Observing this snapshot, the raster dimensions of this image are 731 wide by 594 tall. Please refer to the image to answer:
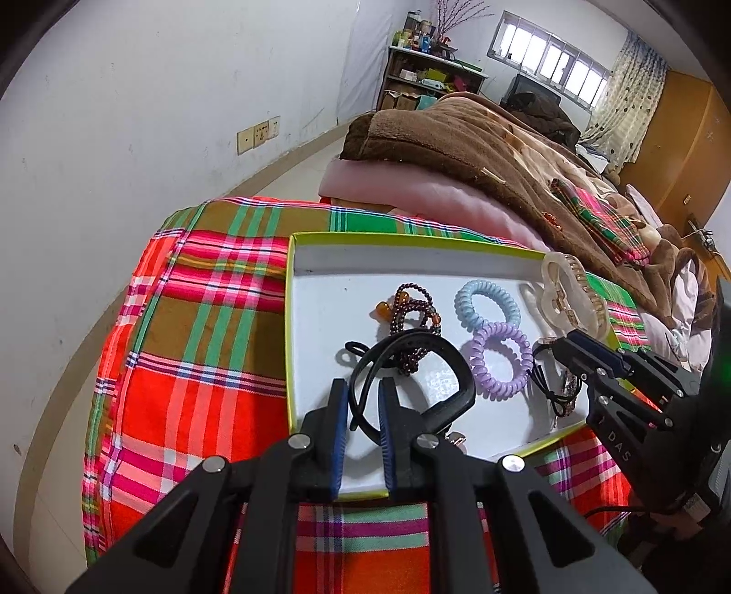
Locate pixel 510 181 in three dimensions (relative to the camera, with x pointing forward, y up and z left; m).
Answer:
(0.375, 0.217, -0.245)

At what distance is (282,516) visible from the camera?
0.05 m

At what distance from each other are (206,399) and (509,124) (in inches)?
44.26

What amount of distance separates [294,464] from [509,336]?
0.570 feet

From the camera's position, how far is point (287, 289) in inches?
5.69

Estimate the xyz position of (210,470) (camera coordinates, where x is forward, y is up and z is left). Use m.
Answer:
(0.062, -0.044, 0.042)

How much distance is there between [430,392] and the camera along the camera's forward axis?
0.16 m

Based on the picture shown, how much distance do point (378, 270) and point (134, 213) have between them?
743 mm

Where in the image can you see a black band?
[411,361]

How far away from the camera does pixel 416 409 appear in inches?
5.96

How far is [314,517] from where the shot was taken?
108 millimetres

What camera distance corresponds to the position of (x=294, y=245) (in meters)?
0.17

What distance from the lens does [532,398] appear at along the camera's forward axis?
16.7 centimetres

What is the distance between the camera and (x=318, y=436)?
0.271 ft

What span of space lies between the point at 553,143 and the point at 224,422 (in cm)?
184.1

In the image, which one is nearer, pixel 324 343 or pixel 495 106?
pixel 324 343

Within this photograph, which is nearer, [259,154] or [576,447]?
[576,447]

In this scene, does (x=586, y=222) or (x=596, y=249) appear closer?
(x=596, y=249)
